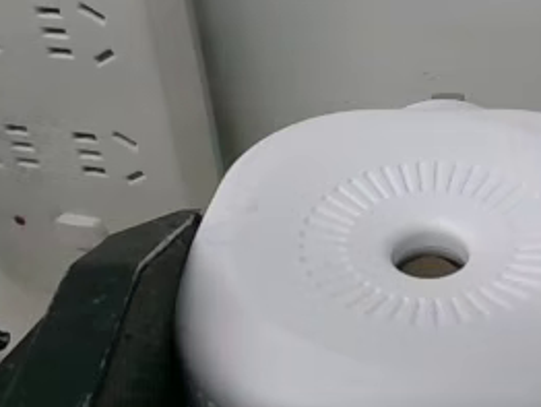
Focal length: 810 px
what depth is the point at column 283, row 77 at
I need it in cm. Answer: 21.3
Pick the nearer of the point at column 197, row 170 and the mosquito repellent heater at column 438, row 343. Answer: mosquito repellent heater at column 438, row 343
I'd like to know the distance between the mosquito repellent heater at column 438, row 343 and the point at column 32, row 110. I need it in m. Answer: 0.181
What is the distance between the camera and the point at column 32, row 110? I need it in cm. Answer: 23.3
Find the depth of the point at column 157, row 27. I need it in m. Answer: 0.203
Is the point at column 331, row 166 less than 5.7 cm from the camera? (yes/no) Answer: No.
